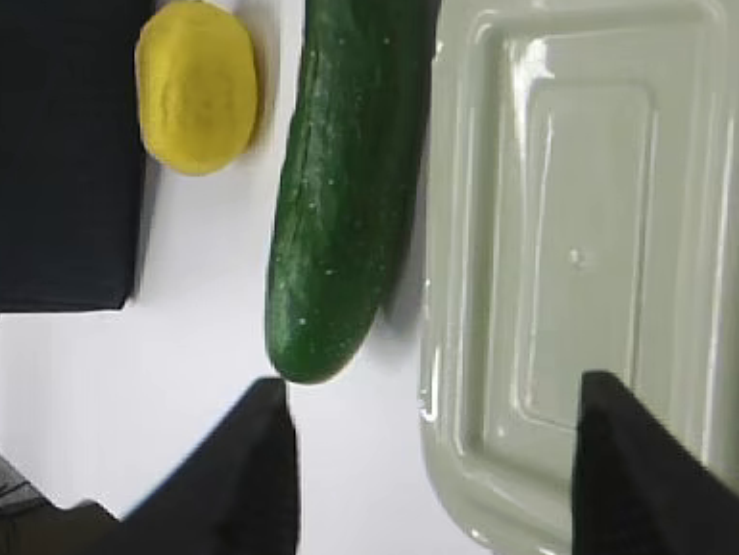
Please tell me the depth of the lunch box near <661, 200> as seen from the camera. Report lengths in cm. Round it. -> 17 centimeters
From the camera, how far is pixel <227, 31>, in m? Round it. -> 0.36 meters
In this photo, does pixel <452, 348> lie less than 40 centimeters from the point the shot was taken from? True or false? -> True
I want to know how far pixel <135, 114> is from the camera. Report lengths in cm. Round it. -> 45 centimeters
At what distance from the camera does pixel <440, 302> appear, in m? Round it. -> 0.22 meters
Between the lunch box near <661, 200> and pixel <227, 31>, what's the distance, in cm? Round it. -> 24 centimeters
